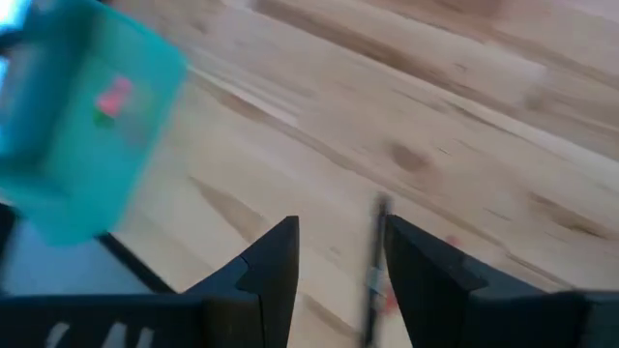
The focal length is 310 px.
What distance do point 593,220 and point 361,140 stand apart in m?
0.180

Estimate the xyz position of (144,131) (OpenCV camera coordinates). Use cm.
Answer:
(-20.3, -5.2, 37.3)

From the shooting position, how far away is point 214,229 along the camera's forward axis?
337 millimetres

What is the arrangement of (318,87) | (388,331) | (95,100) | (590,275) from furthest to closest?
1. (95,100)
2. (318,87)
3. (388,331)
4. (590,275)

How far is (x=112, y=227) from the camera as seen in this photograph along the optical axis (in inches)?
15.23

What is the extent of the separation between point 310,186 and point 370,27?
0.154 metres

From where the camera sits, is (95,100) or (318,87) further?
(95,100)

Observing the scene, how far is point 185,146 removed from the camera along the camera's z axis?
355 millimetres

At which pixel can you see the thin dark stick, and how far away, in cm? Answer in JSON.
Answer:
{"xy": [372, 266], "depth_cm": 27.4}

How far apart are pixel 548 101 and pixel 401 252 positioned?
222 mm

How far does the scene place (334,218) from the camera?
28.8 centimetres

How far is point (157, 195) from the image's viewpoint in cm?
36.8

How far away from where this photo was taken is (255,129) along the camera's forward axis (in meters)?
0.322

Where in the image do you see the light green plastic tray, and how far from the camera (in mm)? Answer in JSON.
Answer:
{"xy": [82, 135], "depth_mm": 412}

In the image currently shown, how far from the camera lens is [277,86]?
314 millimetres

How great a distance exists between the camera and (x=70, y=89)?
0.422 m

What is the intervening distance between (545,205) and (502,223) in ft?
0.106

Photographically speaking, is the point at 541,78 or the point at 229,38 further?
the point at 229,38

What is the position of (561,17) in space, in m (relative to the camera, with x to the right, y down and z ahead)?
(0.184, -0.118, 0.232)
